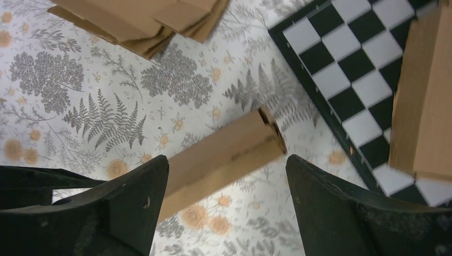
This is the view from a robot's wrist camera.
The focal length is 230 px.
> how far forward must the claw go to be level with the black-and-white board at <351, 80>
15.6 centimeters
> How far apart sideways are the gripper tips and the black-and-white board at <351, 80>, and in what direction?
15.9 centimeters to the right
